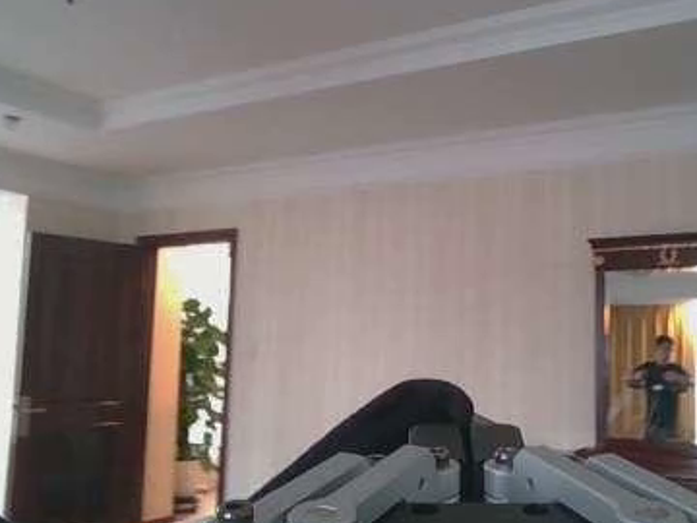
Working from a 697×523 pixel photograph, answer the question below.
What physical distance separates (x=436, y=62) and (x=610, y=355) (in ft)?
5.06

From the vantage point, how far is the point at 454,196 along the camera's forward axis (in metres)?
3.99

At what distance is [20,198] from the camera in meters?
4.82

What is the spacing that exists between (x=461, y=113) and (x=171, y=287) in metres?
2.64

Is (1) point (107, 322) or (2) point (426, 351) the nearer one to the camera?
(2) point (426, 351)

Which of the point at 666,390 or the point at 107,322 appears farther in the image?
the point at 107,322

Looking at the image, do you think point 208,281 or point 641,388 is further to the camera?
point 208,281

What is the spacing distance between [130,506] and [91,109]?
2.56 meters

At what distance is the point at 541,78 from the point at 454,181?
100.8 cm

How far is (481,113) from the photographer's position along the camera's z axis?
3580mm

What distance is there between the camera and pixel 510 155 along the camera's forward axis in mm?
3825

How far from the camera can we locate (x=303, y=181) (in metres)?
4.59

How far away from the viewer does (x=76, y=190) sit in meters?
5.07

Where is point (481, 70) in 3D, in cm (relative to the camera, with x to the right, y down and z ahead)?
(54.2, -77.7, 304.7)

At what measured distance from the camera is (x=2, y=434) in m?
4.67

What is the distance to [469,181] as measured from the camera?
3948 mm

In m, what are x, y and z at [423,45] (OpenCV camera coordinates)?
(0.304, -0.870, 3.037)

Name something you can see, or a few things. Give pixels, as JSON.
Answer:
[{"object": "clothes", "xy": [388, 417]}]
